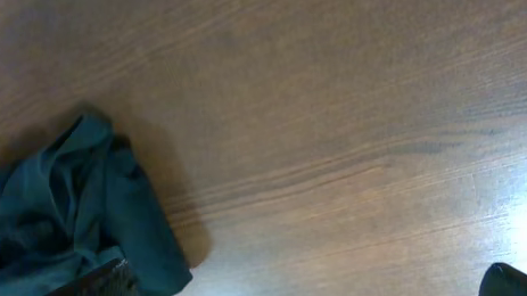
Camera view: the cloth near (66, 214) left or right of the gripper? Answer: left
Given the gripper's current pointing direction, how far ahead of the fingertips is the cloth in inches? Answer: ~9.4 inches
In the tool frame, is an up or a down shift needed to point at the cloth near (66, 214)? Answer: down
